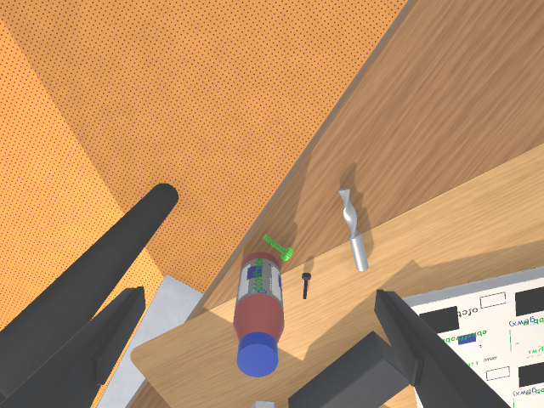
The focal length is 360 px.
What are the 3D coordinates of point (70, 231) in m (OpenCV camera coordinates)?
(-0.687, 0.094, 1.225)

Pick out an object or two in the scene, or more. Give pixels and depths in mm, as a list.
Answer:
- bolt [279,247]: 367 mm
- bottle [258,314]: 282 mm
- block [355,378]: 380 mm
- book [494,331]: 393 mm

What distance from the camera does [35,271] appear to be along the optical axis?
1.27 m

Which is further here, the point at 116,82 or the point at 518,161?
the point at 116,82

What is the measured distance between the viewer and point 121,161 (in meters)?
1.15

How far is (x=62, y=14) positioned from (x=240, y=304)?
43.24 inches

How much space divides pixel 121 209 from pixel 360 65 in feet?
2.91

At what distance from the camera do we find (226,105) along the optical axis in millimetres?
1098

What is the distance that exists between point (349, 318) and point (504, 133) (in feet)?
0.81

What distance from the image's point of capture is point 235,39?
3.409 feet

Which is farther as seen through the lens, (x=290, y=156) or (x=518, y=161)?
(x=290, y=156)

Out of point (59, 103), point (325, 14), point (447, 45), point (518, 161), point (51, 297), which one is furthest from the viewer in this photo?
point (59, 103)

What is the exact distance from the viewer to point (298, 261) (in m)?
0.38

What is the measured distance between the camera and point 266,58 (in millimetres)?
1056

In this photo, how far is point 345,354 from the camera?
0.42m

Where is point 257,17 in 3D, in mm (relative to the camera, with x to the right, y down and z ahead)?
(-40, -529, 1021)

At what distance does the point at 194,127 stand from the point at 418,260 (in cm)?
88.6

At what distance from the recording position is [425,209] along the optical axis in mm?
366
